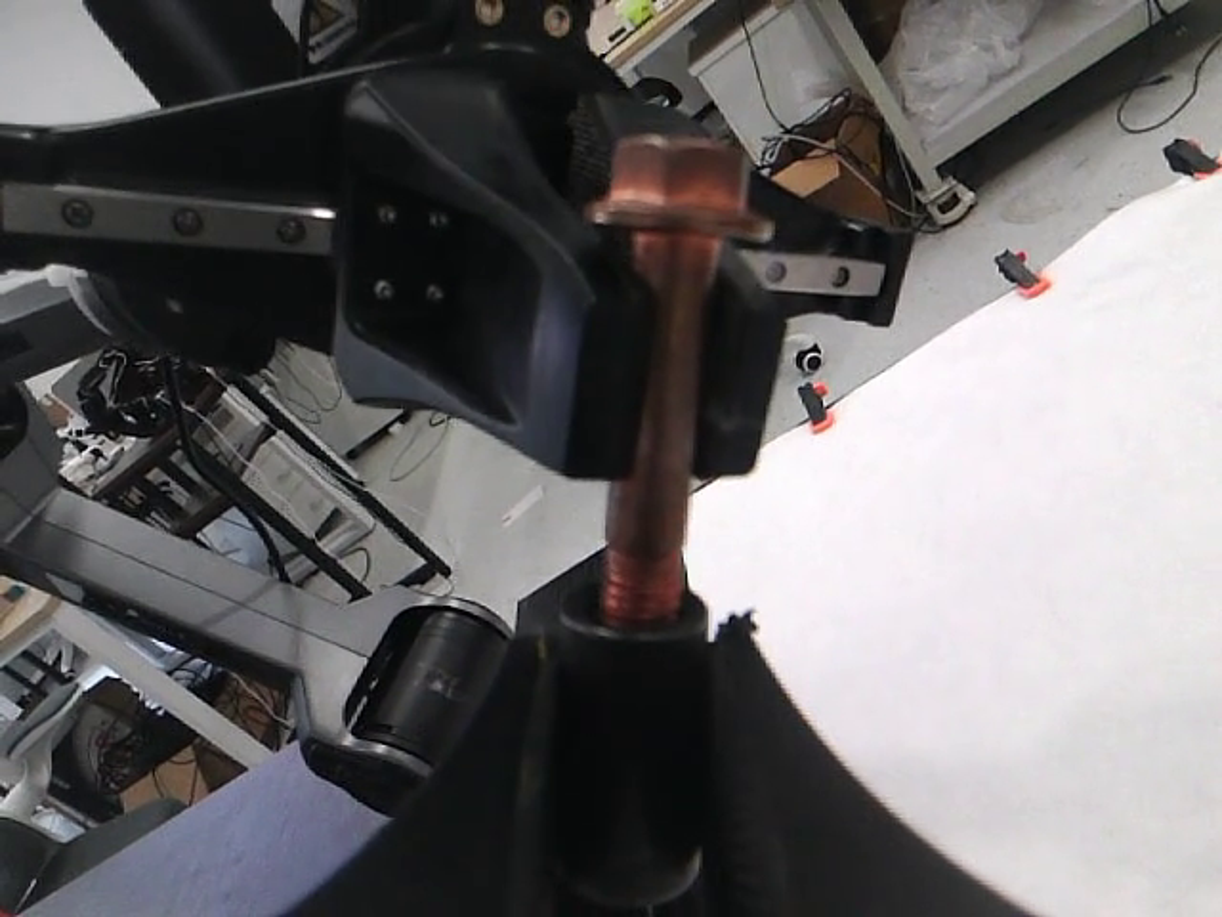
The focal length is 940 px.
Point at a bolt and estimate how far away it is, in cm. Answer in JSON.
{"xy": [659, 381], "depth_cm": 10.0}
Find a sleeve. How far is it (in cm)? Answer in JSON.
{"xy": [632, 763], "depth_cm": 10.1}
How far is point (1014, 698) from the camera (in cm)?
43.6
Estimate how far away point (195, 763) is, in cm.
241.0
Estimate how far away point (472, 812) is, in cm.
8.0
